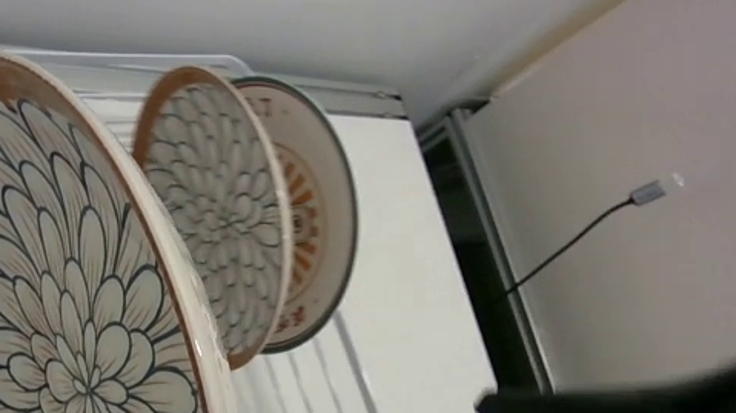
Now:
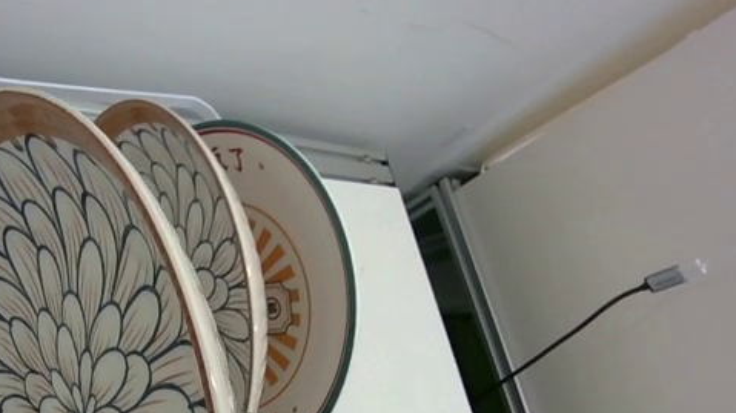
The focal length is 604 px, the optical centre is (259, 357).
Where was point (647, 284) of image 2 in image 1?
[632, 199]
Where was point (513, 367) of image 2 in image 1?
[518, 279]
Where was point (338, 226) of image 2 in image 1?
[344, 158]
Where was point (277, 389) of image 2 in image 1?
[302, 286]
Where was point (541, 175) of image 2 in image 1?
[544, 101]
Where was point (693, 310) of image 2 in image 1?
[676, 221]
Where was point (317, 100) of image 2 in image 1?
[333, 45]
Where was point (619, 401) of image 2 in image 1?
[611, 307]
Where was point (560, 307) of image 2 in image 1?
[559, 224]
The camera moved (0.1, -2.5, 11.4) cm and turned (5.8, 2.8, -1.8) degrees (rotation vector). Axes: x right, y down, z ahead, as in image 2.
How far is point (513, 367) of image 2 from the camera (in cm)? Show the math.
In image 1: (518, 279)
Lens distortion: small
Corrected for the turn = (518, 279) rotated by (-5.8, -2.8, 1.8) degrees = (483, 349)
Disparity in x = 483 − 513 = -30 px
Pixels from centre = 483 − 259 = 224 px
Depth = (focal length × move right − pixels from centre × move ahead) / disparity = (604 × 0.1 − 224 × 11.4) / (-30) = (60.4 − 2553.6) / (-30) = -2493.2 / (-30) = 83.1 cm
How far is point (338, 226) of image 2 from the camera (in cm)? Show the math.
In image 1: (344, 158)
Lens distortion: small
Corrected for the turn = (344, 158) rotated by (-5.8, -2.8, 1.8) degrees = (317, 227)
Disparity in x = 317 − 338 = -21 px
Pixels from centre = 317 − 259 = 58 px
Depth = (focal length × move right − pixels from centre × move ahead) / disparity = (604 × 0.1 − 58 × 11.4) / (-21) = (60.4 − 661.2) / (-21) = -600.8 / (-21) = 28.6 cm
